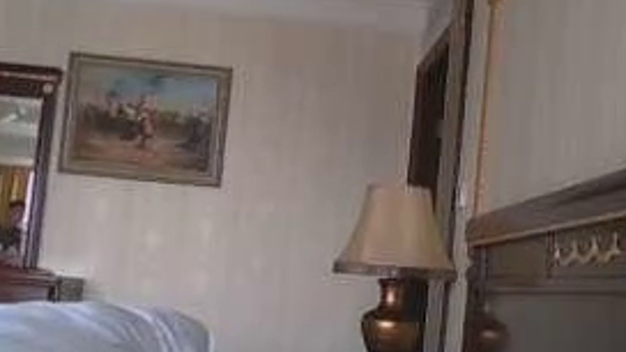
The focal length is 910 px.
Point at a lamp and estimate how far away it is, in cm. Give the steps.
Position in the image: (394, 245)
Opposite edges: (368, 191), (420, 348)
Size in pixels = √((420 - 368)² + (348 - 191)²) = 165 px
Physical size ≈ 56.1 cm
Depth = focal length × physical size / size in pixels = 910 × 56.1 / 165 = 309.4 cm
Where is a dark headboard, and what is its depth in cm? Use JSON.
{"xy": [613, 302], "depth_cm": 157.6}
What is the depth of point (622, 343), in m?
1.524
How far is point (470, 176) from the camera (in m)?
2.965
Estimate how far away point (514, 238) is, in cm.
219.8
